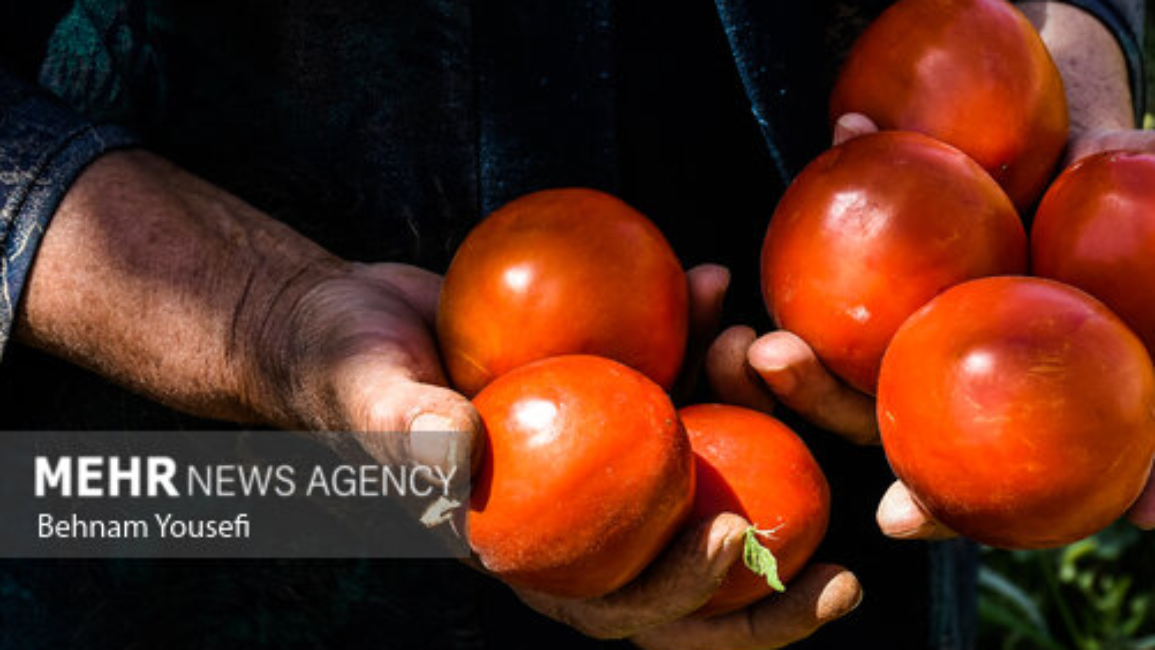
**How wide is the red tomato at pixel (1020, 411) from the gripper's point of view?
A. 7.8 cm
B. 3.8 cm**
A

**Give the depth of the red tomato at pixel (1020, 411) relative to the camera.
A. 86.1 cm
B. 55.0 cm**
B

